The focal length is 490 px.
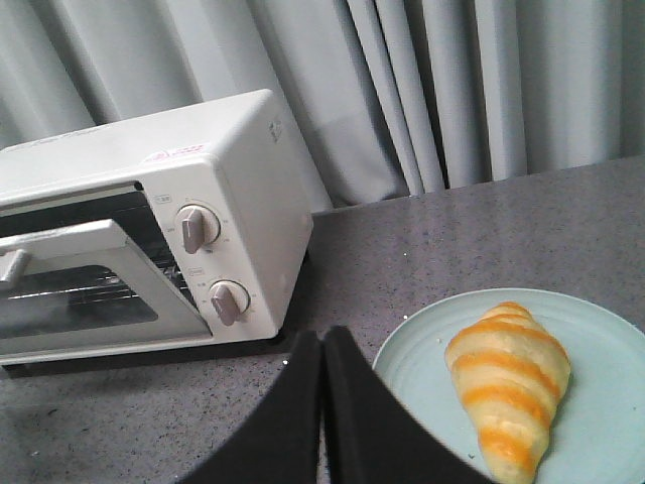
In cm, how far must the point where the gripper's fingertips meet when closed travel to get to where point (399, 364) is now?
30.7

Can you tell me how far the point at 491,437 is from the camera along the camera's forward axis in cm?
31.4

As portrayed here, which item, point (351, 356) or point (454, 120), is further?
point (454, 120)

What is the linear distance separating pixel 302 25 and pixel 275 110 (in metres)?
0.175

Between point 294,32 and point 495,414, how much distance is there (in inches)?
20.66

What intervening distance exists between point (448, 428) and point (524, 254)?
0.230m

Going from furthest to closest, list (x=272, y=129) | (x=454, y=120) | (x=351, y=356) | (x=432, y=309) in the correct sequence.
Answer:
(x=454, y=120)
(x=272, y=129)
(x=432, y=309)
(x=351, y=356)

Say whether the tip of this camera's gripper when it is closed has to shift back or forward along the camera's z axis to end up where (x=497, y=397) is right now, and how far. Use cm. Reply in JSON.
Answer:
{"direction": "forward", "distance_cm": 20.6}

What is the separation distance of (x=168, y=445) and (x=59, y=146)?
1.135 ft

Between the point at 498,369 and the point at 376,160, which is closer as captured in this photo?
the point at 498,369

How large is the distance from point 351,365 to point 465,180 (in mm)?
632

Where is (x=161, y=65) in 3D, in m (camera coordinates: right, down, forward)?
(-0.228, -0.230, 0.688)

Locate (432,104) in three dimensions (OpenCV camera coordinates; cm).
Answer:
(14.1, -16.8, 65.5)

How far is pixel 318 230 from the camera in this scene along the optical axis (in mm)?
674

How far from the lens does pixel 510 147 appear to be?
65.2cm

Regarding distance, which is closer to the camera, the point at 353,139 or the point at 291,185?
the point at 291,185

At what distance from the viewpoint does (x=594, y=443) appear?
0.318m

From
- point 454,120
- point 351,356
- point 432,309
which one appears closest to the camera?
point 351,356

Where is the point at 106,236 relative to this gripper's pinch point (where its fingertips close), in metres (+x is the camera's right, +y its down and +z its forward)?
(-0.159, -0.028, 0.239)

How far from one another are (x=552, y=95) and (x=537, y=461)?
1.593ft

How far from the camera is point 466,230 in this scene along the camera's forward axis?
58.1 cm

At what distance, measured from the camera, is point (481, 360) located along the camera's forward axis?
0.344 meters

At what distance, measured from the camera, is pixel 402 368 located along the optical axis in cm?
40.6

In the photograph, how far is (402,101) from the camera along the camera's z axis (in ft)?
2.088

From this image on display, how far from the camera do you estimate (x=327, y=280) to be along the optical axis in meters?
0.565

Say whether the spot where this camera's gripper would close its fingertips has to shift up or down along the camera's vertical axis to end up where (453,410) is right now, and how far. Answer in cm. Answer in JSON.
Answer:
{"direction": "down", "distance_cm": 10.0}

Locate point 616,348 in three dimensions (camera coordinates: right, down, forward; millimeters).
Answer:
(213, 86, 367)
